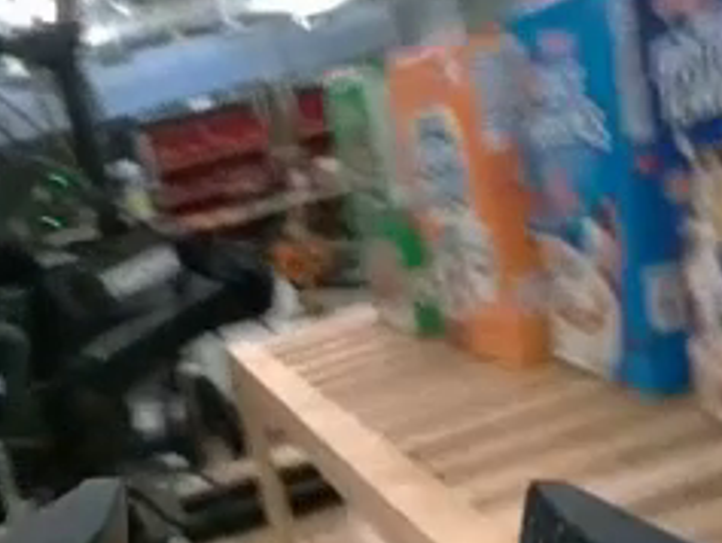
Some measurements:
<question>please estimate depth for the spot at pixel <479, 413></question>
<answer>The depth is 13 in.</answer>
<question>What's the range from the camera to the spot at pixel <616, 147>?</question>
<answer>That's 11 in.</answer>
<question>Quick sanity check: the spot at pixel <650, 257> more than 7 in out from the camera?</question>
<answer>yes</answer>
